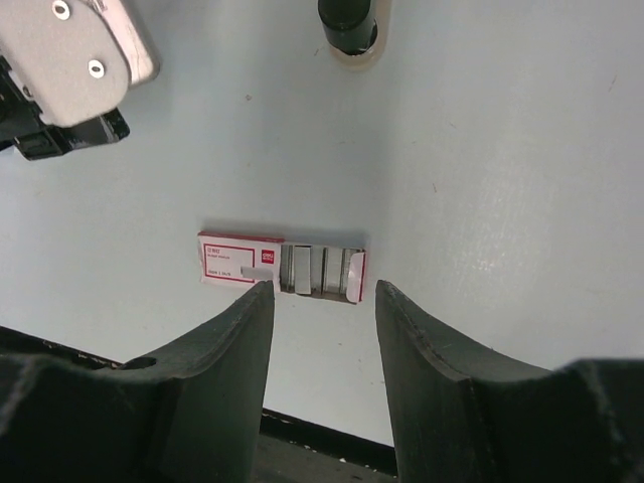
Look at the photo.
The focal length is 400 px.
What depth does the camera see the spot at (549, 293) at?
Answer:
10.2 in
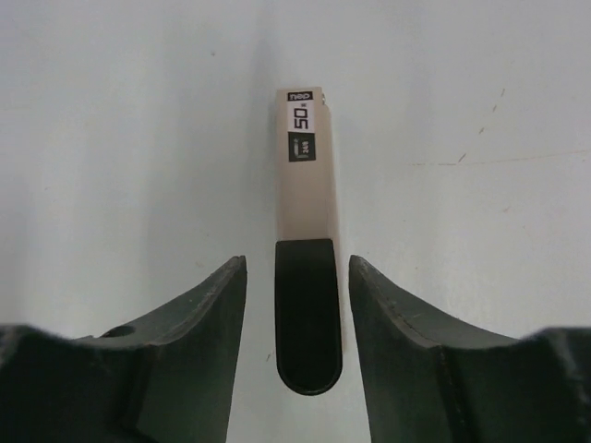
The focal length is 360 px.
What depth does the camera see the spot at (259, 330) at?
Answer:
7.9 in
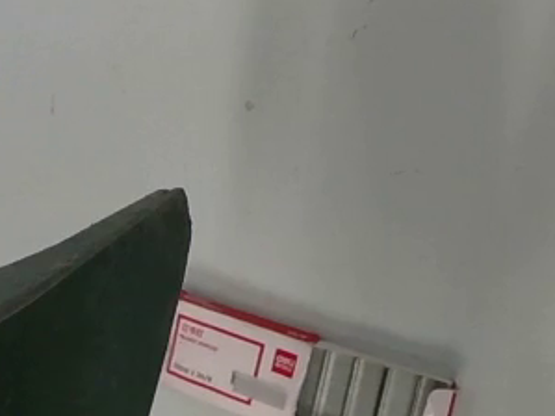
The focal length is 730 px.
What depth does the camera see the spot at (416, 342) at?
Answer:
11.7 in
